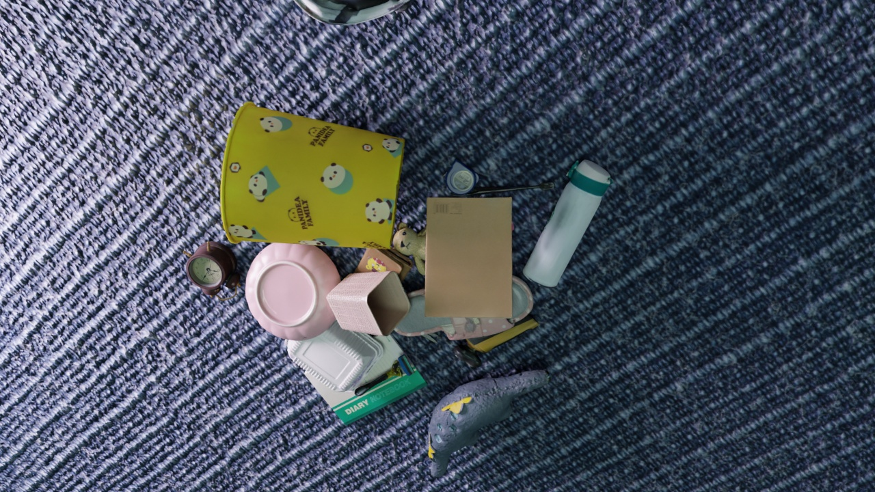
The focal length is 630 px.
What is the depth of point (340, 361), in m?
1.188
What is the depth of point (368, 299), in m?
1.069
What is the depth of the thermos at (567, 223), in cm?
107.5
